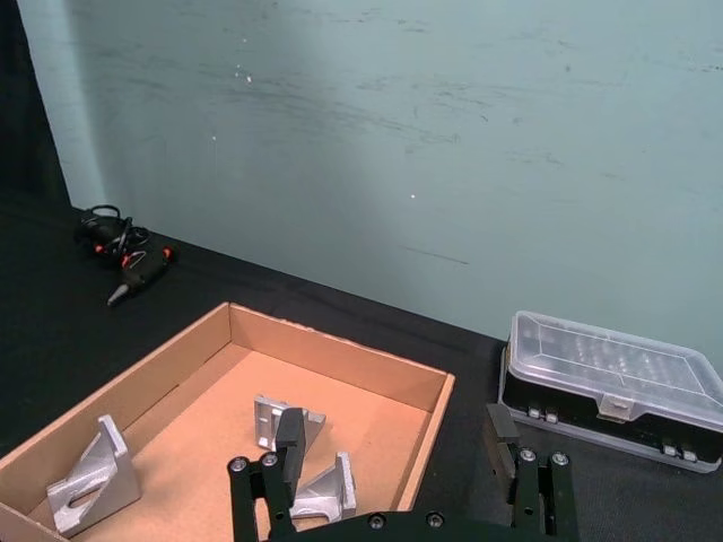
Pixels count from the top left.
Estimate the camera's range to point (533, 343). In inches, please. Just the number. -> 13.9
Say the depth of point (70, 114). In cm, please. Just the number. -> 98.2
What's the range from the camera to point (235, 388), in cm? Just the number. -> 34.5
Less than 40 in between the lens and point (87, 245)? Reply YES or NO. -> YES
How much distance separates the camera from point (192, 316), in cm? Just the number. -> 42.8
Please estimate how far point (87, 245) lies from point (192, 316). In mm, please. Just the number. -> 172
